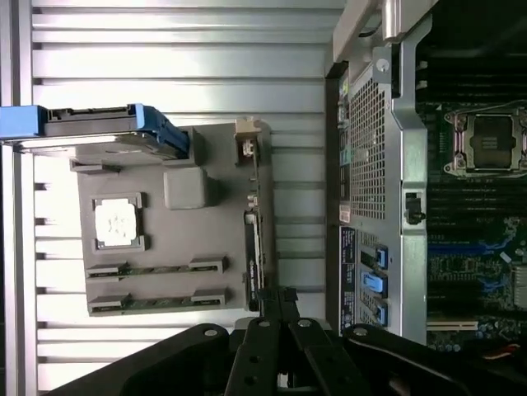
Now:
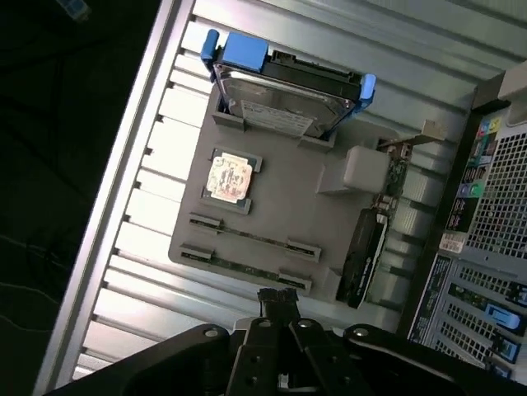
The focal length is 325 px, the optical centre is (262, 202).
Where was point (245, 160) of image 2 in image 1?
[125, 200]
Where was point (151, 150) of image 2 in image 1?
[42, 219]
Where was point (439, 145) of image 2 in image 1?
[311, 120]
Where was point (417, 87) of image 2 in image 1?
[271, 73]
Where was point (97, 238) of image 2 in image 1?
[19, 318]
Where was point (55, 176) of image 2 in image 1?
hidden
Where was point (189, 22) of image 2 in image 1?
[34, 87]
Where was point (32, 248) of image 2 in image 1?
hidden
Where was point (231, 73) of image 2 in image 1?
[23, 144]
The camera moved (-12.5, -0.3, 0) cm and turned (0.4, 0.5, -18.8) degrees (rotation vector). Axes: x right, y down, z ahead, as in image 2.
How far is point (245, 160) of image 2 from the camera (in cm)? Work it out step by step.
Same point in image 1: (125, 200)
Lens distortion: small
Without the rotation = (125, 200) rotated by (-0.4, -0.5, 18.8) degrees = (129, 158)
Shift in x = 129 - 245 = -116 px
Pixels from centre = 129 - 262 = -133 px
Depth = (focal length * move right - pixels from centre * move ahead) / shift = (325 * (-12.5) - (-133) * 0) / (-116) = (-4062.5 - 0) / (-116) = -4062.5 / (-116) = 35.0 cm
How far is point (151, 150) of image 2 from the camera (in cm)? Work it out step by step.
Same point in image 1: (42, 219)
Lens distortion: small
Without the rotation = (42, 219) rotated by (-0.4, -0.5, 18.8) degrees = (44, 149)
Shift in x = 44 - 151 = -107 px
Pixels from centre = 44 - 262 = -218 px
Depth = (focal length * move right - pixels from centre * move ahead) / shift = (325 * (-12.5) - (-218) * 0) / (-107) = (-4062.5 - 0) / (-107) = -4062.5 / (-107) = 38.0 cm
